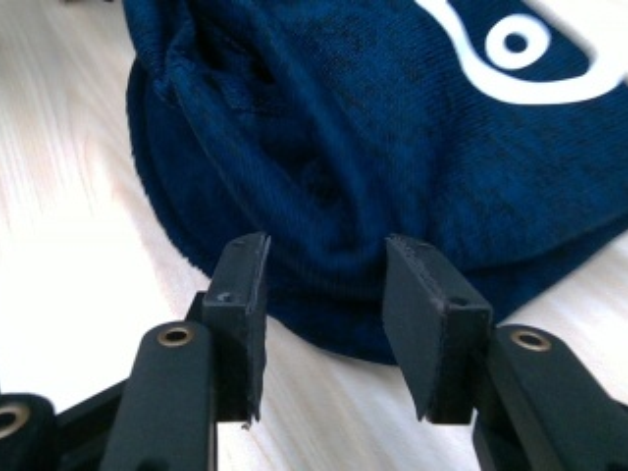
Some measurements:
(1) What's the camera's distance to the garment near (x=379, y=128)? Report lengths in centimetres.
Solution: 13.7
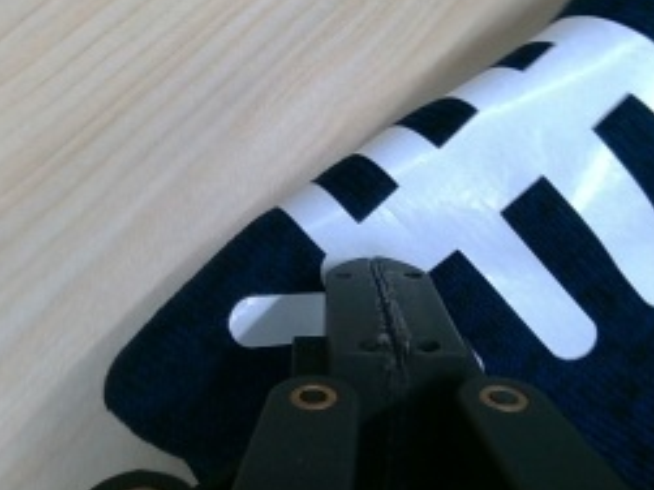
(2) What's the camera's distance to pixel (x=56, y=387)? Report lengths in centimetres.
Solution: 12.2
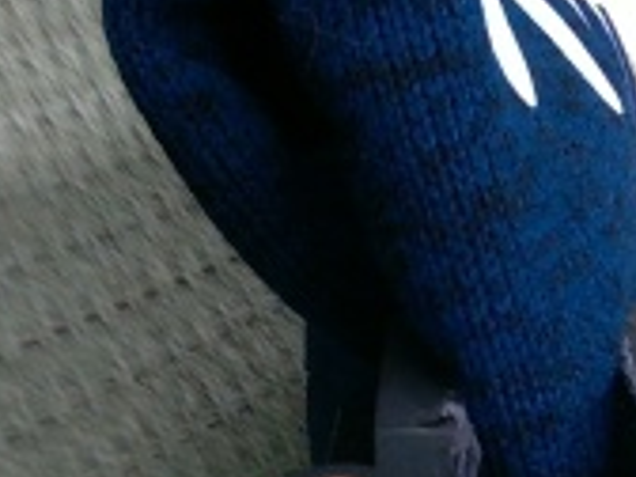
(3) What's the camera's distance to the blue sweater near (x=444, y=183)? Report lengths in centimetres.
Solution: 8.0
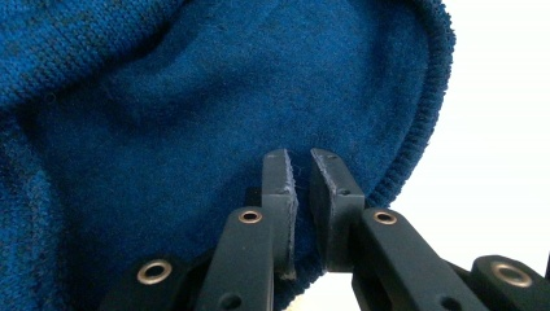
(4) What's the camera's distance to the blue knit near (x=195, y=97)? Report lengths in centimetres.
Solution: 10.1
